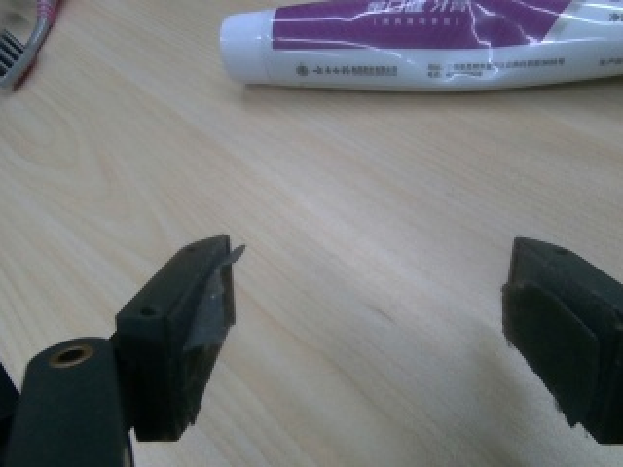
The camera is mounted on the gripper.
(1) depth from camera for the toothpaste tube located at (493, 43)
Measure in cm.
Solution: 14.7 cm
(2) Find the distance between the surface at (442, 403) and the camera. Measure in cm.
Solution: 11.6 cm
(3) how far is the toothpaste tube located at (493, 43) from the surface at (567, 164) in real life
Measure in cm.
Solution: 5.0 cm
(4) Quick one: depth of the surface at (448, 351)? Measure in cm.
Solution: 12.2 cm
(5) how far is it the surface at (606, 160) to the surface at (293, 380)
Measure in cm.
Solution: 12.8 cm
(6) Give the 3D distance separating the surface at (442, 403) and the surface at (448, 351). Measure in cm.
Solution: 1.5 cm
